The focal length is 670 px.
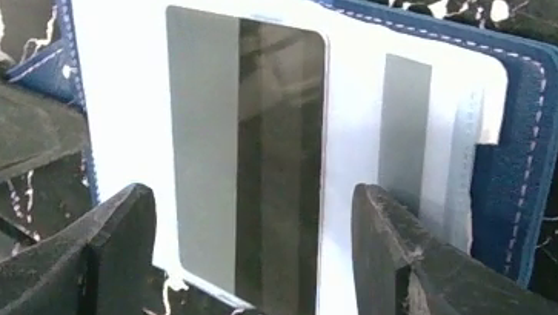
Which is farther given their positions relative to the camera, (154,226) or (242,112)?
(242,112)

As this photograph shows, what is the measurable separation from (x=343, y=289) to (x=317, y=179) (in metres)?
0.030

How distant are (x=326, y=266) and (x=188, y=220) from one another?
0.168ft

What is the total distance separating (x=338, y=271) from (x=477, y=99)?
0.061m

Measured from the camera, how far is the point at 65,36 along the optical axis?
20.5 centimetres

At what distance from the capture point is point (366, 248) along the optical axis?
12.2cm

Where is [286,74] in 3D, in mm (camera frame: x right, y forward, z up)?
(2, 164, 21)

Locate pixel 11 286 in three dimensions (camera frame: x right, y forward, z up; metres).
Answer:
(-0.035, 0.089, -0.017)

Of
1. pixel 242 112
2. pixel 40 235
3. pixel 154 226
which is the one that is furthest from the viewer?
pixel 40 235

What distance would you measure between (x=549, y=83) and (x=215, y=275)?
11.7cm

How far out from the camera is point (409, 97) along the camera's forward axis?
0.144 meters

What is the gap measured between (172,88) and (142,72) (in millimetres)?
12

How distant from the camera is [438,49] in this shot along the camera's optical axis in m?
0.136

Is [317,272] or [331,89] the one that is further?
[317,272]

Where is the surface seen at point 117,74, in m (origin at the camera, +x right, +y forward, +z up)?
(-0.049, 0.200, 0.025)

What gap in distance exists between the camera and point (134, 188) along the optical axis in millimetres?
142

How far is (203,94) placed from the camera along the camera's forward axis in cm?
18.4

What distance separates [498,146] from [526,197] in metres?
0.012

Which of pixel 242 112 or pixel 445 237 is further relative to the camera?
pixel 242 112

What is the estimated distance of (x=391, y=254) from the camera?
0.100 metres

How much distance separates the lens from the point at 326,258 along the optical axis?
0.174 m

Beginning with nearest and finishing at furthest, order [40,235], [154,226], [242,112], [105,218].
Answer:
[105,218], [154,226], [242,112], [40,235]

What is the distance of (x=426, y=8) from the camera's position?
0.153m
